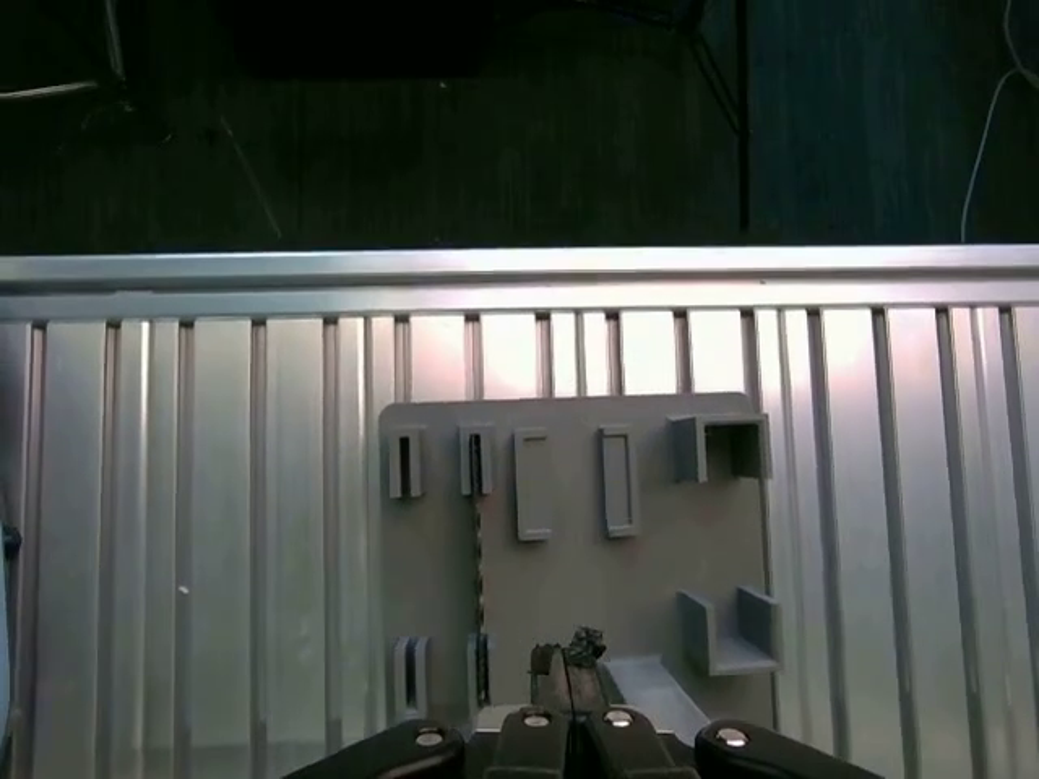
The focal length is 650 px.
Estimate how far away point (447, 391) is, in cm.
35.9
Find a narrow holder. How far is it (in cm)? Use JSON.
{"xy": [737, 649], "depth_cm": 32.9}
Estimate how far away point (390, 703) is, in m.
0.34
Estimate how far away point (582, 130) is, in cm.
120.6
